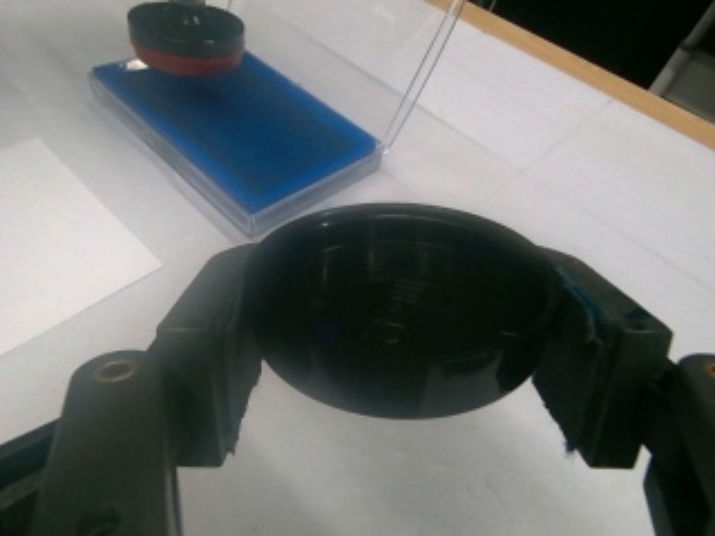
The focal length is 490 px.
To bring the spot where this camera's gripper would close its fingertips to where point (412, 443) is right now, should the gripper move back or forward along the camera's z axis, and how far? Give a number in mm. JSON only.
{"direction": "forward", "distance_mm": 53}

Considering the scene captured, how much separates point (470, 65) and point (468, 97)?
0.05 metres

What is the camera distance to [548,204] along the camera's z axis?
268 millimetres

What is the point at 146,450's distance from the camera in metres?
0.05

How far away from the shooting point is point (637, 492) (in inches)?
6.63

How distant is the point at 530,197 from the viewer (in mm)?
270

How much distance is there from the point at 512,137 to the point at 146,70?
21.8 centimetres

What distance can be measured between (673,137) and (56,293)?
0.39 meters

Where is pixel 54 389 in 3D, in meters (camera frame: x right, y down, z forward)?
(-0.099, 0.040, 0.156)

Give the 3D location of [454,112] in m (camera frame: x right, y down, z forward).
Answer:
(0.063, -0.101, 0.315)

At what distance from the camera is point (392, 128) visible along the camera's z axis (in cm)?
27.0

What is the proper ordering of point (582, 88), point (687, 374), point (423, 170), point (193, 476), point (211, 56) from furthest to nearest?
point (582, 88), point (423, 170), point (211, 56), point (193, 476), point (687, 374)

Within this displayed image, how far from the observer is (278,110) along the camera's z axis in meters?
0.26

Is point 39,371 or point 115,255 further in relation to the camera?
point 115,255

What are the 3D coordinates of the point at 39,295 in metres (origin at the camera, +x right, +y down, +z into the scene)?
(-0.118, 0.010, 0.176)

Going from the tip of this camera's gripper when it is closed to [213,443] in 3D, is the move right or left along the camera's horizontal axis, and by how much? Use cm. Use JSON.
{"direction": "left", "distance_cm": 2.8}

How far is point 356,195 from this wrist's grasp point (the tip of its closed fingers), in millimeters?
140

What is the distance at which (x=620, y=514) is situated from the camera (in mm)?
162

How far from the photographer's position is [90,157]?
0.752ft

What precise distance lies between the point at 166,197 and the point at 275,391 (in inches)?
4.29

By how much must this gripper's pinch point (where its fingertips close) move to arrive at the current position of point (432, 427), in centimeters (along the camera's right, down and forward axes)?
(1.9, 5.0, 5.8)

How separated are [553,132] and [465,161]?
8.1cm

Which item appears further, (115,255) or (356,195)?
(356,195)

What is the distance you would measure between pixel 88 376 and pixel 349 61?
1.039 ft

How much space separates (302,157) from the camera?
0.23 metres

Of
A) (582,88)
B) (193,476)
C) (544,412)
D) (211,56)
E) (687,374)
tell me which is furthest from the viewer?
(582,88)
